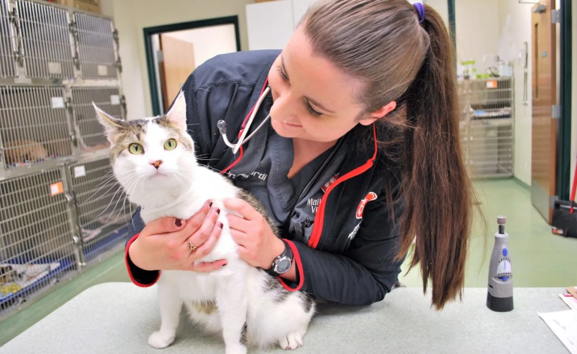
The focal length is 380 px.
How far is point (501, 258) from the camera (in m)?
1.017
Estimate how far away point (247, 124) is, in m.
0.975
